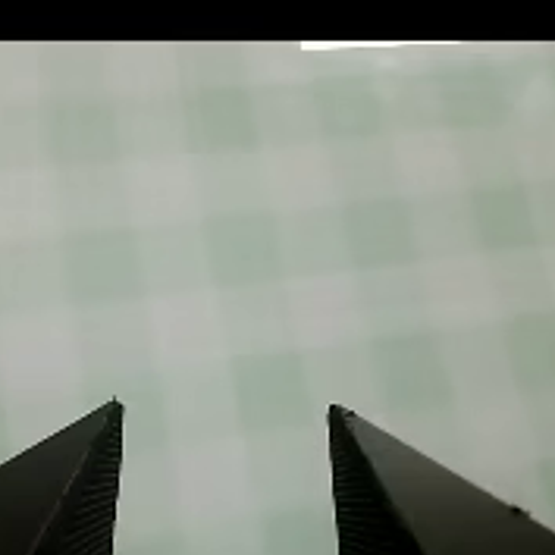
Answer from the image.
### From this vantage point, how far off is the spot at (1,167)? (in millimetres) Use a full sentence.
Measured from the camera, the spot at (1,167) is 405 mm away.

### From this vantage point, how far off is the spot at (249,453)? (in millimetres) Use a full sentence.
The depth of the spot at (249,453) is 384 mm.

### The spot at (487,123): more than 1000 mm from the lens or not?
nope

### What's the camera's distance to the spot at (393,123)? (in millimetres) Use a full sentence.
The spot at (393,123) appears at a camera distance of 454 mm.

